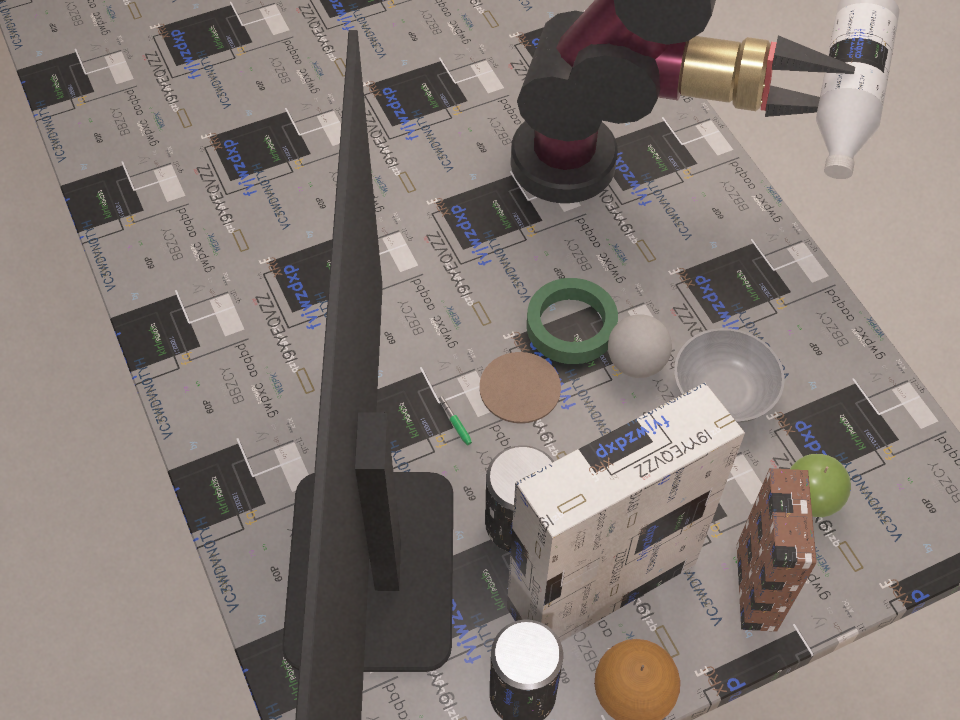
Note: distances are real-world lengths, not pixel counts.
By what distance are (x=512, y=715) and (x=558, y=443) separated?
0.32 meters

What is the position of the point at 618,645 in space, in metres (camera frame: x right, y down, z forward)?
(0.133, 0.275, 1.225)

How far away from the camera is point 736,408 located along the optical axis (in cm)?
143.2

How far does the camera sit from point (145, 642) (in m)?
1.95

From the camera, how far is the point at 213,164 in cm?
162.4

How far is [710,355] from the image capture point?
1.46 m

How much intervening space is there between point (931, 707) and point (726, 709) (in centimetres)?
30.7

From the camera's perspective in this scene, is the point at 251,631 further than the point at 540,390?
No

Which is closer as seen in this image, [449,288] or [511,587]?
[511,587]

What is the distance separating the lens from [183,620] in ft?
6.44

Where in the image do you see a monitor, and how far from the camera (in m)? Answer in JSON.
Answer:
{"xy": [362, 484], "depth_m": 1.102}

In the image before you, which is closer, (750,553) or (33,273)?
(750,553)

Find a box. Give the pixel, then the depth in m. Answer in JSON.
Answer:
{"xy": [775, 549], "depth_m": 1.154}

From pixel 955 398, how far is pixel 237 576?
1384 mm

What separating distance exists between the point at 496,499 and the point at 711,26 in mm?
1709

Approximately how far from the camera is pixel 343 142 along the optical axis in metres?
1.04

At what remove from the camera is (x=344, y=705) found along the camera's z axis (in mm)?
1010

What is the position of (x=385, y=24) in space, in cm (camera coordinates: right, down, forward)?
(-13.1, -46.4, 176.2)

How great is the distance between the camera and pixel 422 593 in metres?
1.30
